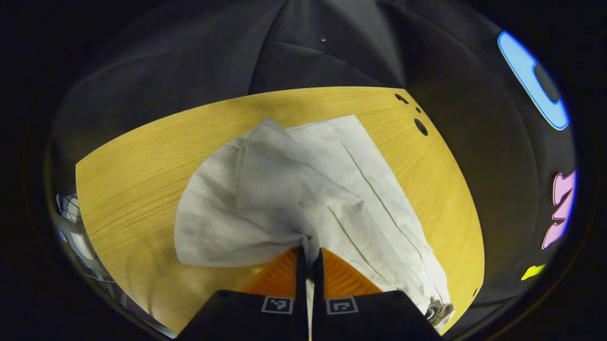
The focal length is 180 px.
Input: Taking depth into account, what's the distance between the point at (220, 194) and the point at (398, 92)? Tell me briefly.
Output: roughly 20.8in
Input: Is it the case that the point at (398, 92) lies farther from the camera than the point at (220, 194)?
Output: yes
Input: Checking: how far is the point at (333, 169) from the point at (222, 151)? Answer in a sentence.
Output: I'd say 4.6in.
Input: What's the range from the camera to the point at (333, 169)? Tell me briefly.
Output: Depth: 7.6in.
